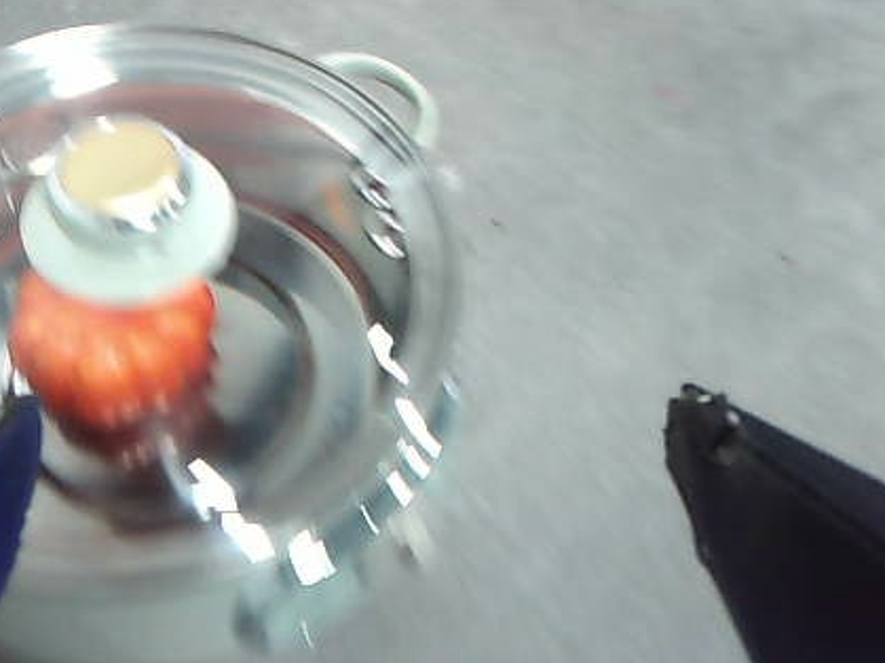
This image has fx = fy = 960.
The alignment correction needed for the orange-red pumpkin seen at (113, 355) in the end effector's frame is 9.6 centimeters left and 10.7 centimeters down.
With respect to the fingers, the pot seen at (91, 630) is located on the left.
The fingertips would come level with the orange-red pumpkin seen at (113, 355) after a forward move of 22.0 centimeters.
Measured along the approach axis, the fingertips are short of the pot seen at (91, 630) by 15.2 centimeters.
